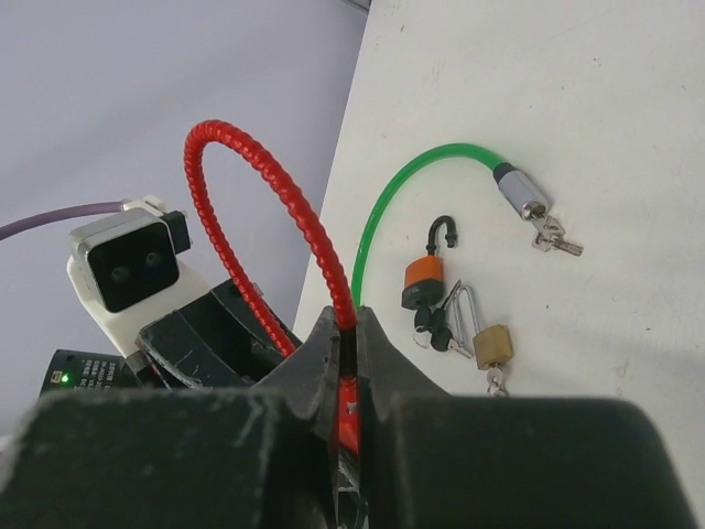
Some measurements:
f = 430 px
i need the depth for pixel (613, 120)
Answer: 28.1cm
Pixel (139, 268) is how far from pixel (154, 267)?
Answer: 0.8cm
Between pixel (120, 397) and pixel (599, 111), what's the distance?
Answer: 33.9cm
From the camera, how far is pixel (154, 267)?
Answer: 22.3cm
Of pixel (543, 292) and pixel (120, 397), which one is farther from the camera?
Answer: Pixel (543, 292)
